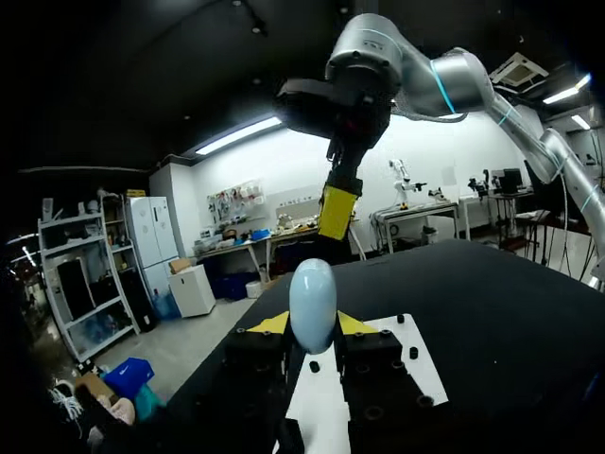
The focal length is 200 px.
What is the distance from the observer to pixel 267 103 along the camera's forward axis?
2527mm

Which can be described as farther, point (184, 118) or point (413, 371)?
point (184, 118)

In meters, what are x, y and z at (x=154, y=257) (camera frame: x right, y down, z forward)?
(-2.482, 0.302, 2.313)

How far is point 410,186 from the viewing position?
244.9cm

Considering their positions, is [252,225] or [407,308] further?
[252,225]

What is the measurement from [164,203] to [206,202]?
0.87 m

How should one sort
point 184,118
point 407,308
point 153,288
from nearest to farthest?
1. point 407,308
2. point 153,288
3. point 184,118

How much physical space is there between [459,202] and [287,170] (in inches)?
106.00

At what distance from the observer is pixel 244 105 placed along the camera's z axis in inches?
99.29

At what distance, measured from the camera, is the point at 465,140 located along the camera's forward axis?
246.3cm

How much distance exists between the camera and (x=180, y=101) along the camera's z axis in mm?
2064

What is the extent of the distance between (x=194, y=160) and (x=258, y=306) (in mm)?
4060

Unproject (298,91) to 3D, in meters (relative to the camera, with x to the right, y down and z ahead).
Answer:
(-0.016, -0.133, 0.145)

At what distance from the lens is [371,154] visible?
2829mm

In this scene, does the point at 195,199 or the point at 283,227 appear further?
the point at 195,199

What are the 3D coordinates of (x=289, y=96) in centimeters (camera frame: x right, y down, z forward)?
(-2.4, -13.0, 14.9)

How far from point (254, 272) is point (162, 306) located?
158.4cm

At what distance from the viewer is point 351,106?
13.6 cm

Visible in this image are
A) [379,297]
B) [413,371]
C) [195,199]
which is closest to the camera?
[413,371]

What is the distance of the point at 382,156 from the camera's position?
110.16 inches

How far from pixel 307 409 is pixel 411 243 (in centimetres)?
278.0

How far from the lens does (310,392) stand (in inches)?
6.74

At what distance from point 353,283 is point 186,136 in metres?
3.85
